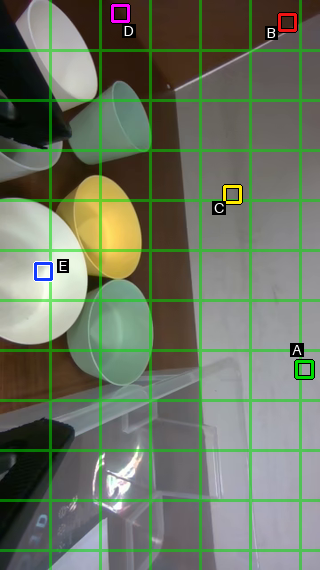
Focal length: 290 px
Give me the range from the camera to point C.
0.609 metres.

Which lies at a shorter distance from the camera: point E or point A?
Point E.

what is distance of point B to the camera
0.568 metres.

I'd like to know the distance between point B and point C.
0.347 metres.

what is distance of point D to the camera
0.513 metres.

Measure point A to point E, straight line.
0.469 metres.

